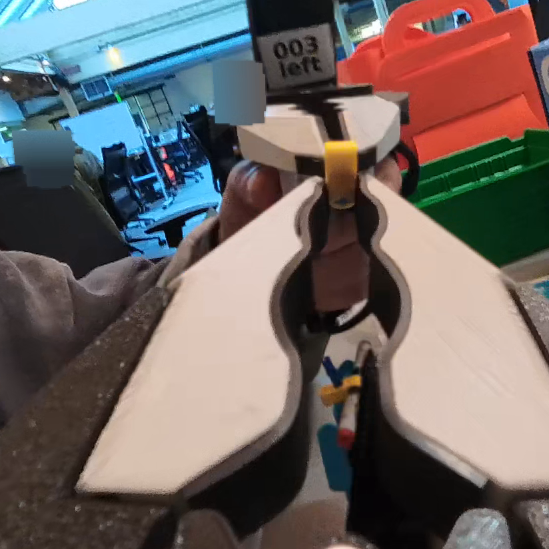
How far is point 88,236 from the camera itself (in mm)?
1629

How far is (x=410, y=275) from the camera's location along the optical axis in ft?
0.31

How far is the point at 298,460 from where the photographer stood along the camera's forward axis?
7.8 centimetres

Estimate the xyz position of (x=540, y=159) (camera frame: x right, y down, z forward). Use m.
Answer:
(0.382, -0.165, 0.708)

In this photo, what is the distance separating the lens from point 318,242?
4.97 inches

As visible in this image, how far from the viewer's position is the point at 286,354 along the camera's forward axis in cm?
8.3

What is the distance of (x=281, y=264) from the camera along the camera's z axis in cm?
10.1

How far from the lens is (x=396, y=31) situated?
715 mm

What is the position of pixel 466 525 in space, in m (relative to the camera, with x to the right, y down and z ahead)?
(0.022, 0.027, 0.059)

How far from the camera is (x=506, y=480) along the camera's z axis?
6.3cm

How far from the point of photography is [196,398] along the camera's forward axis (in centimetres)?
7.8
